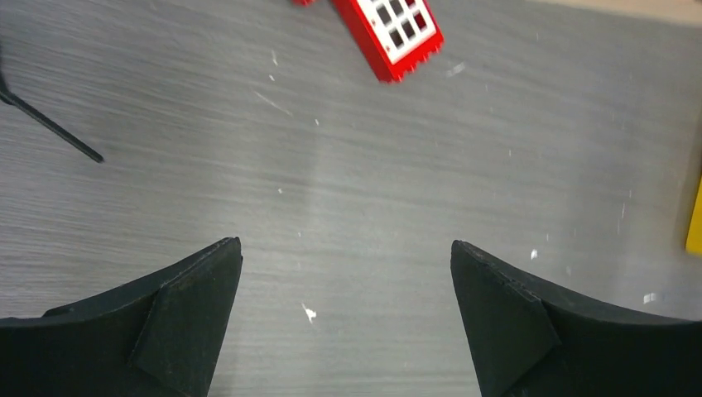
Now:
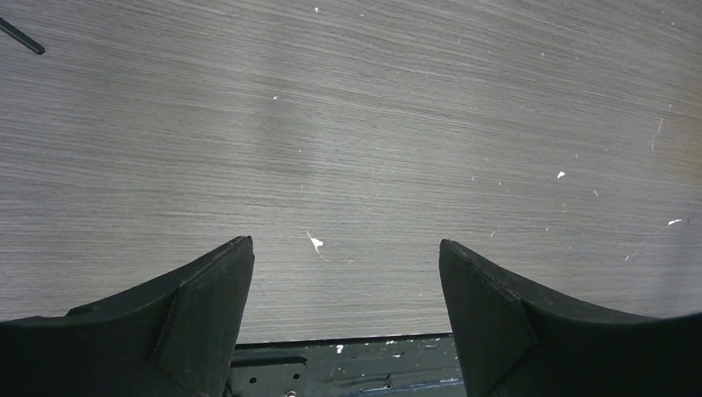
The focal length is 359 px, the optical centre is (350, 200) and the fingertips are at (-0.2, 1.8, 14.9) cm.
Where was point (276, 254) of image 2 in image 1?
[273, 323]
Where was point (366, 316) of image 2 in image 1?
[354, 384]
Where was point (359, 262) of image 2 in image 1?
[349, 332]
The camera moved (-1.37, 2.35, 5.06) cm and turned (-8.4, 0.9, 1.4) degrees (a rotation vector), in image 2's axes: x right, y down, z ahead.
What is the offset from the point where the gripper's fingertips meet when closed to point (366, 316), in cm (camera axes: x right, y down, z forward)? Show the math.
Match in image 1: (354, 384)
Lens distortion: small
Corrected for the turn = (354, 384) rotated by (8.4, -0.9, -1.4) degrees = (352, 322)
Parallax in x = 352 - 366 = -14 px
Pixels from centre = 352 - 350 = 2 px
Depth = (focal length · move right - pixels from centre · move ahead) / parallax = (359 · (-1.37) - 2 · 5.06) / (-14) = (-491.83 - 10.12) / (-14) = -501.95 / (-14) = 35.9 cm
Right of the camera = (x - centre x) · depth / focal length = (366 - 350) · 35.9 / 359 = 1.6 cm
Down from the camera = (y - centre y) · depth / focal length = (316 - 200) · 35.9 / 359 = 11.6 cm
Offset = (right, down, depth) - fingertips = (1.6, 11.6, 35.9) - (-0.2, 1.8, 14.9) = (1.8, 9.8, 21.0) cm
Is that point where the fingertips would close? no
